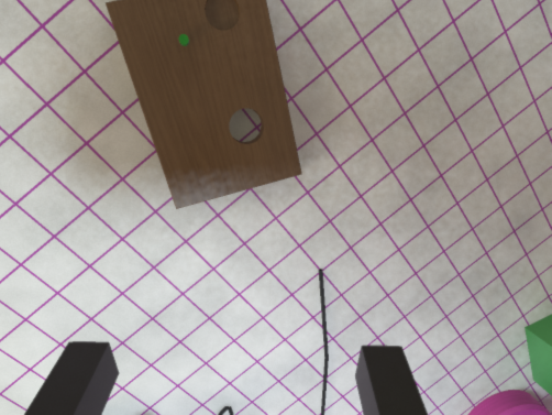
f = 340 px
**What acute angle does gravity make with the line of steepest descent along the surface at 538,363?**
Around 0°

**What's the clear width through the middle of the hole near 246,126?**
Around 2 centimeters

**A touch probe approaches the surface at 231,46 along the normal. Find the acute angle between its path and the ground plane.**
Around 90°

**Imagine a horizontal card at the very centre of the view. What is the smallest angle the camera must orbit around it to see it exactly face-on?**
Around 21°

